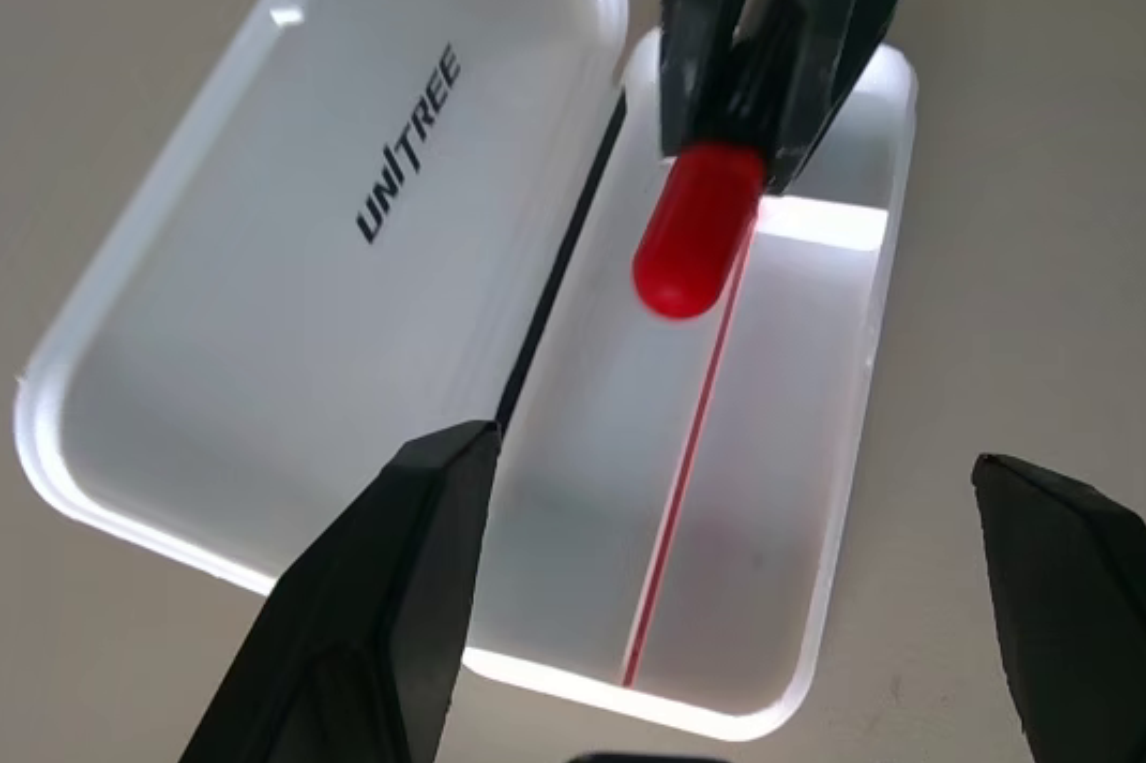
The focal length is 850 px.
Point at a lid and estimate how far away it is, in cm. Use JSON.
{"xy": [311, 292], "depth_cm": 16.7}
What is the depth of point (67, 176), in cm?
28.1
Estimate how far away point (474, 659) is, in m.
0.188
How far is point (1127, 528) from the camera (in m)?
0.092
